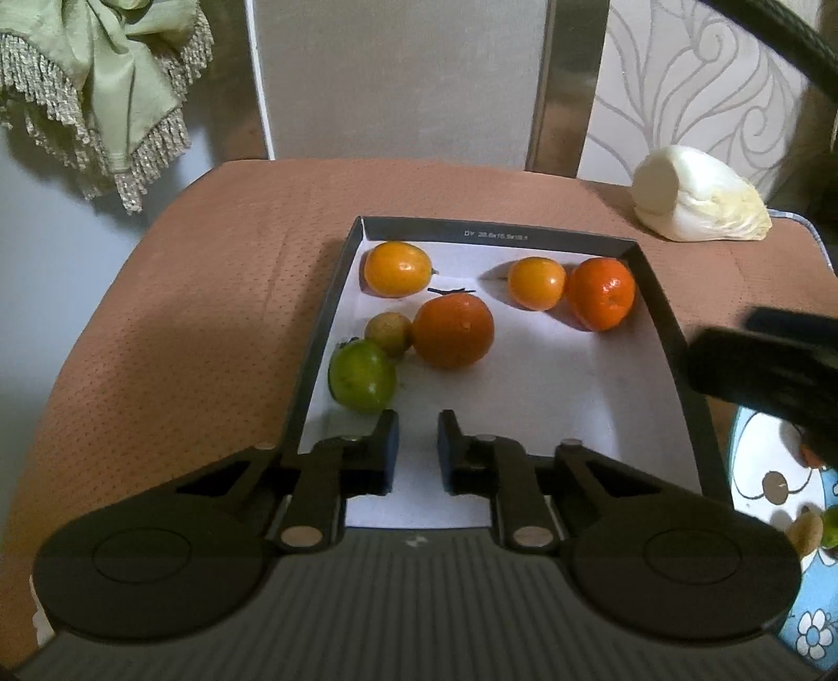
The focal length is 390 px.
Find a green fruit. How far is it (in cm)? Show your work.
Position in the image: (362, 374)
Edges: (362, 340), (362, 412)
Apparent span = 412 - 340 = 72 px
Actual span: about 3.2 cm
Depth = focal length * actual span / apparent span = 390 * 3.2 / 72 = 17.3 cm
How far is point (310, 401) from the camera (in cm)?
15.4
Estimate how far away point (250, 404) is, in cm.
18.2
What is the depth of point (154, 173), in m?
0.290
